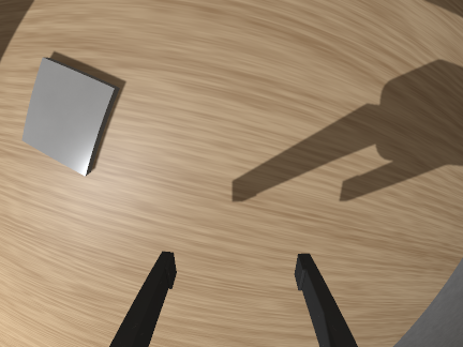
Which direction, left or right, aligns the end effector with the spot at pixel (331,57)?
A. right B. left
A.
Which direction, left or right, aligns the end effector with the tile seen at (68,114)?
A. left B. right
A.
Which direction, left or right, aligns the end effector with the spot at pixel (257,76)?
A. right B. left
A.
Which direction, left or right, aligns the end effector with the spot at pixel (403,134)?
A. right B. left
A.
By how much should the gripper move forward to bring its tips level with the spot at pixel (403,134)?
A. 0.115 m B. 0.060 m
B.
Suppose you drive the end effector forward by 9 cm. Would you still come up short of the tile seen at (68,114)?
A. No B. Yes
A.
